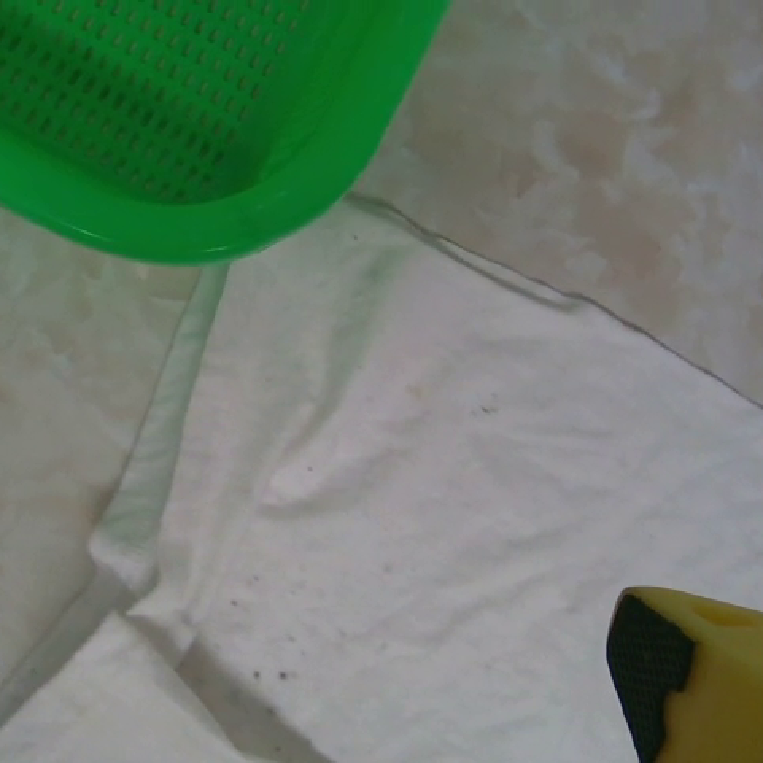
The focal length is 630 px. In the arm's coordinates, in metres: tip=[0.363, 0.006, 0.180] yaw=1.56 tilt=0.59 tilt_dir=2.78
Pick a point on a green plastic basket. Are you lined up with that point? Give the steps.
Green plastic basket: pixel (161, 131)
Where the gripper would land: (206, 509)
Offset right in the picture ≈ -0.023 m
Offset up in the picture ≈ 0.157 m
Picture right, in the arm's axes = (cos(yaw), sin(yaw)) = (cos(1.56), sin(1.56)) = (0.011, 1.000)
Picture up, in the arm's axes = (-sin(yaw), cos(yaw)) = (-1.000, 0.011)
Move = offset right × picture right + offset up × picture up = -0.023 × (0.011, 1.000) + 0.157 × (-1.000, 0.011) = (-0.157, -0.021) m
New position = tip + move = (0.363, 0.006) + (-0.157, -0.021) = (0.206, -0.015) m
Length of the move = √((-0.157)² + (-0.021)²) = 0.158 m
Lined up (within 0.02 m)? 0.158 ≥ 0.02, so no
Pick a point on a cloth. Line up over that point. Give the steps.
Cloth: pixel (436, 460)
Where the gripper would land: (206, 509)
Offset right in the picture ≈ 0.100 m
Offset up in the picture ≈ 0.020 m
Picture right, in the arm's axes = (cos(yaw), sin(yaw)) = (cos(1.56), sin(1.56)) = (0.011, 1.000)
Picture up, in the arm's axes = (-sin(yaw), cos(yaw)) = (-1.000, 0.011)
Move = offset right × picture right + offset up × picture up = 0.100 × (0.011, 1.000) + 0.020 × (-1.000, 0.011) = (-0.019, 0.100) m
New position = tip + move = (0.363, 0.006) + (-0.019, 0.100) = (0.344, 0.106) m
Length of the move = √((-0.019)² + 0.100²) = 0.102 m
Already lined up (within 0.02 m)? 0.102 ≥ 0.02, so no
